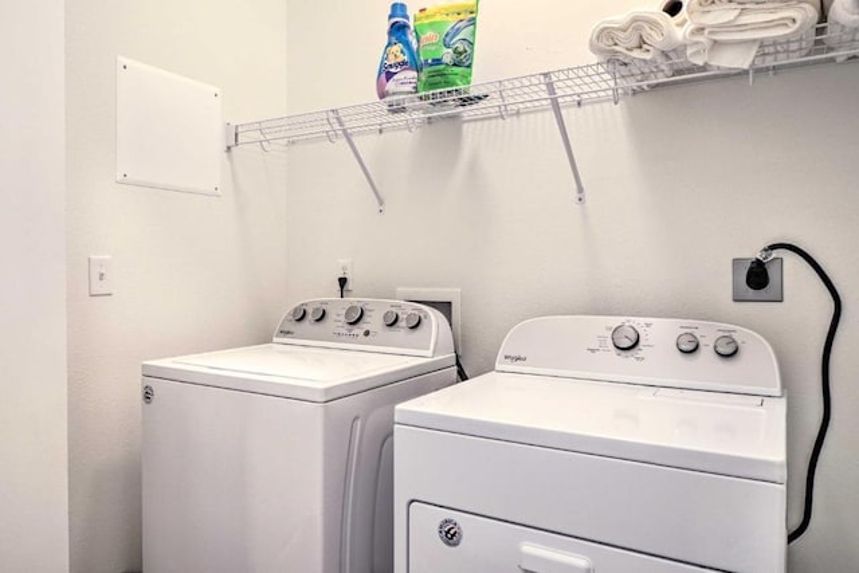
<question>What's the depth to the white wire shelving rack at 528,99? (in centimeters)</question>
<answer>approximately 206.6 centimeters</answer>
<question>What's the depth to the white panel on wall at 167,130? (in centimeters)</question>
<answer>approximately 214.4 centimeters</answer>
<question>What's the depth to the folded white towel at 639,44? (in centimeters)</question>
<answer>approximately 169.1 centimeters</answer>
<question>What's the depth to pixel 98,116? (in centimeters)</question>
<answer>approximately 197.9 centimeters</answer>
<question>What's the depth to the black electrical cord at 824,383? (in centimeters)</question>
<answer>approximately 175.5 centimeters</answer>
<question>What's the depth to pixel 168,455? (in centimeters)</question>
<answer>approximately 184.3 centimeters</answer>
